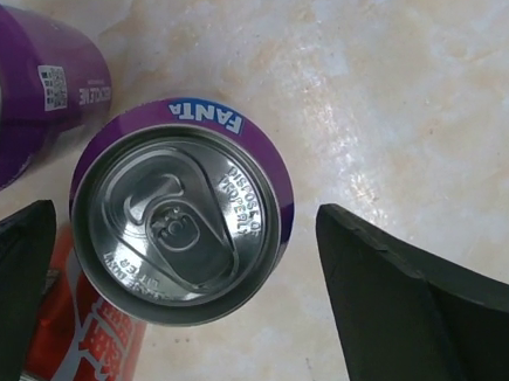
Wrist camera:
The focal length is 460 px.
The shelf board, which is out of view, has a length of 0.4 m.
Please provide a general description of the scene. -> A drink can with a silver top and a purple rim marked FANTA stands between two dark gripper fingers, seen from above. Another purple can is partly visible at the upper left, and a red can with white lettering is at the lower left. The surface beneath them is pale beige with a faint mottled pattern.
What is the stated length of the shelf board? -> 0.4 m
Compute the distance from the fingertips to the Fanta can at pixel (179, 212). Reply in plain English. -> About 3.2 centimeters.
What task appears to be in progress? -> Picking up a drink can
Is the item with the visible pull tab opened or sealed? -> Sealed
